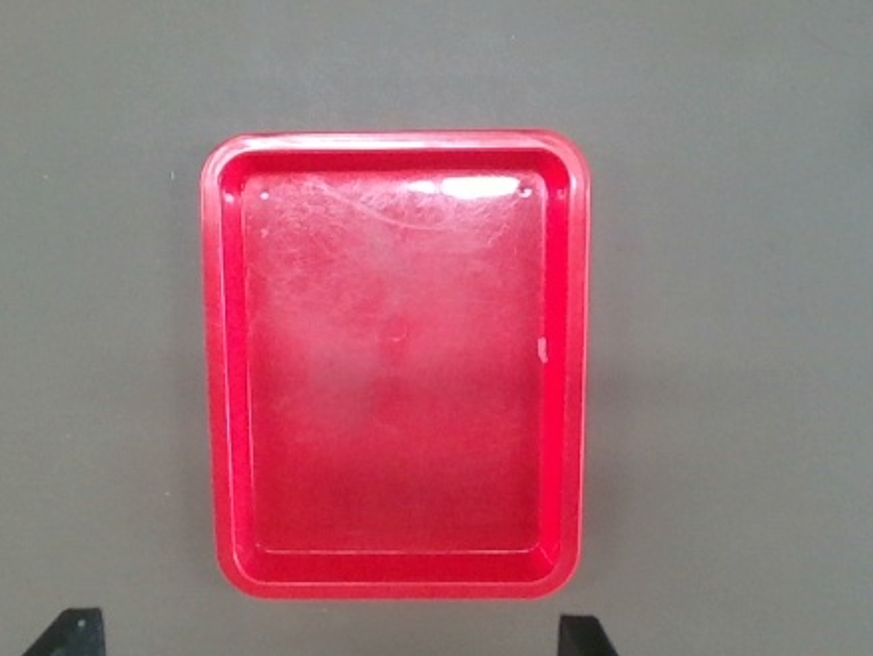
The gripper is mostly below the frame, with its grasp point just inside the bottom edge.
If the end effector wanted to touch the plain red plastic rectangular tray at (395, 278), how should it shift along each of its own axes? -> Right by 19 mm / up by 65 mm / forward by 409 mm
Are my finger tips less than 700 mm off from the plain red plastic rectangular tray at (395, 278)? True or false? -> True
